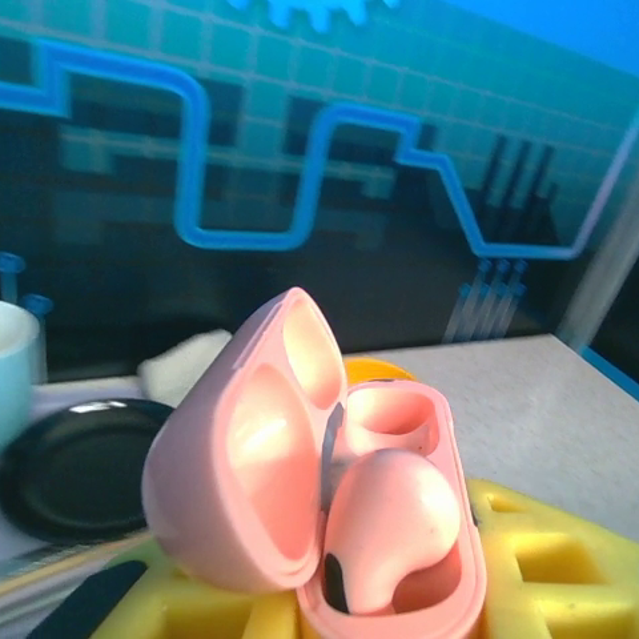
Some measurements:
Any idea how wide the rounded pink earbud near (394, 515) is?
~1.3 cm
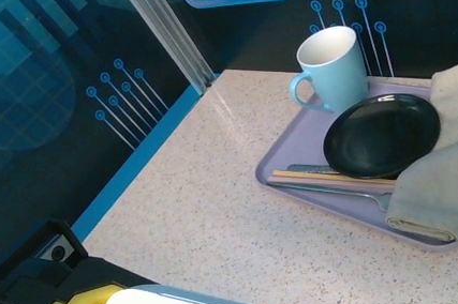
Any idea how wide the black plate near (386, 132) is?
~14.7 cm
